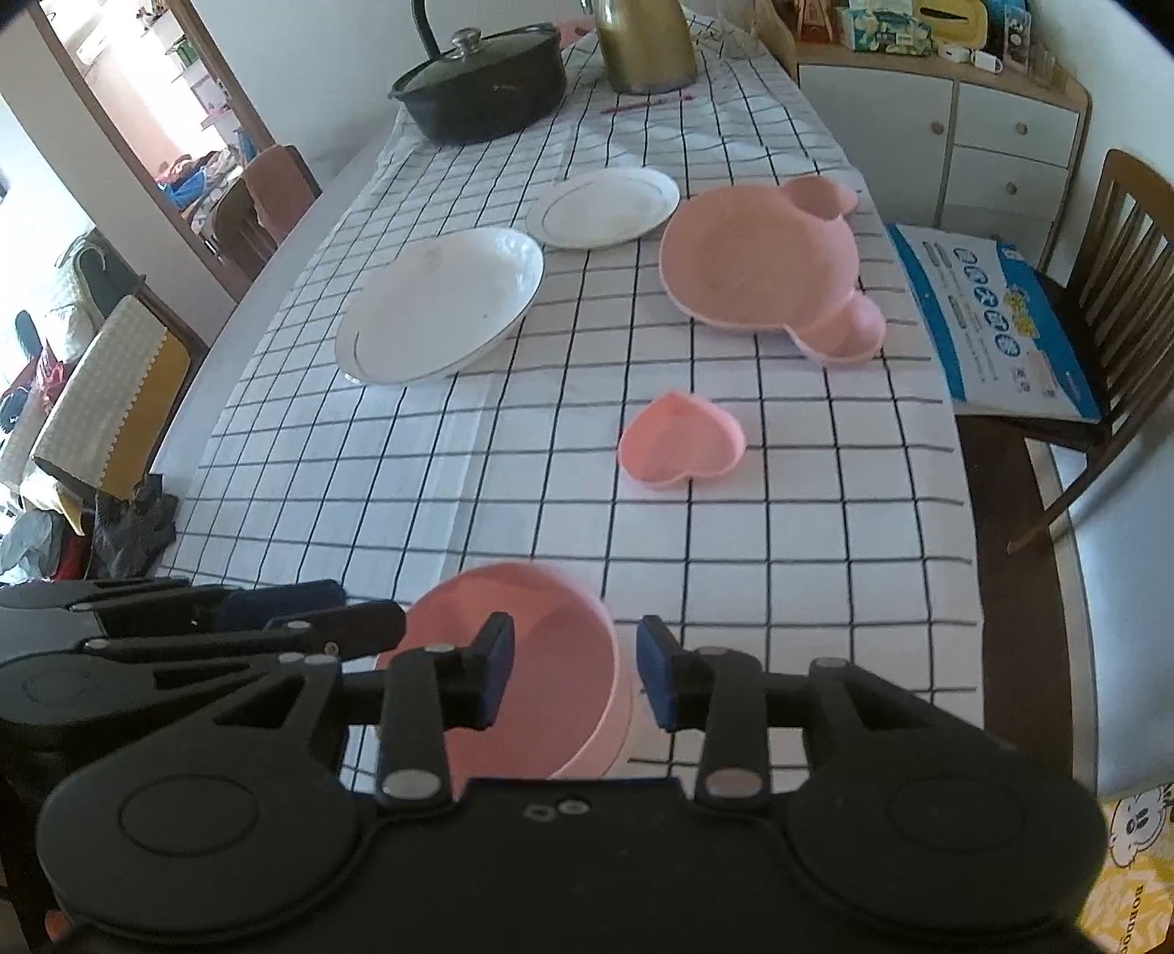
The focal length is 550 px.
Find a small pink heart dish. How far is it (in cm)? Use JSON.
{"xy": [680, 438], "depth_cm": 34.6}
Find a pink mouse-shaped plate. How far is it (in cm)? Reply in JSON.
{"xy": [763, 261], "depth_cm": 41.2}
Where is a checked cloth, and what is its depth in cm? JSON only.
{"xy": [807, 529], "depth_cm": 30.2}
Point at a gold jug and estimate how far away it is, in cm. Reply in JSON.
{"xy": [646, 44], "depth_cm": 58.7}
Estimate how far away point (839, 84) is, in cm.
62.1
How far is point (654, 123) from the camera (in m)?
0.59
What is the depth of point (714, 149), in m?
0.53
